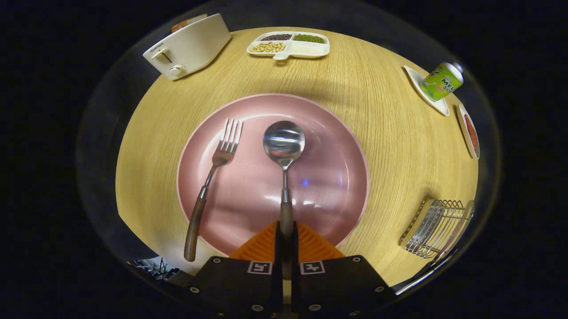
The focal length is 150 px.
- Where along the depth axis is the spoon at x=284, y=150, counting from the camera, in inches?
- 5.8 inches
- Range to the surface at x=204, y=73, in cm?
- 19.7 centimeters
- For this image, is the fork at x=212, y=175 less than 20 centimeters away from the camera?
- yes
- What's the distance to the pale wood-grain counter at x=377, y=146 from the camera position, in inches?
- 6.4 inches
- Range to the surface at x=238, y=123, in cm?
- 16.3 centimeters
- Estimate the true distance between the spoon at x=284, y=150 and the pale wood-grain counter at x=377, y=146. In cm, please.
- 12.2 centimeters
